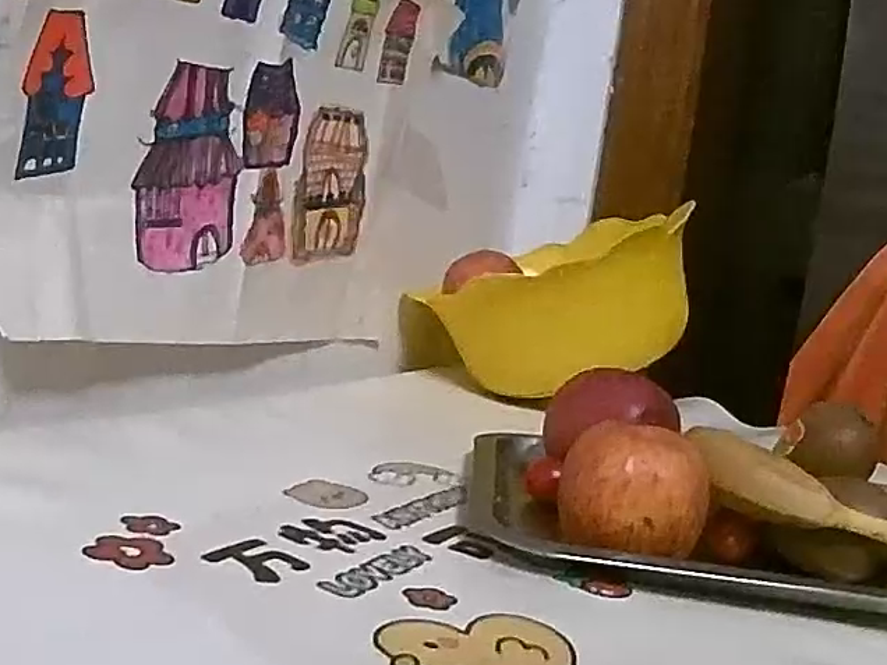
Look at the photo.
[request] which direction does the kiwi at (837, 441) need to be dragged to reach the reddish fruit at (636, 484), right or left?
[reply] left
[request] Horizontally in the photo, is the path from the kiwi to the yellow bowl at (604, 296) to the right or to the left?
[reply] left
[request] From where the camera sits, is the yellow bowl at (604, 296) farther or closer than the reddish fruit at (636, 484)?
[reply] farther
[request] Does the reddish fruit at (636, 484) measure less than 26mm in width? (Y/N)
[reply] N
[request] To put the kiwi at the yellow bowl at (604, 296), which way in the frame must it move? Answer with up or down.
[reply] up
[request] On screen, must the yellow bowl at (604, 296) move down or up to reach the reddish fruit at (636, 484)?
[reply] down
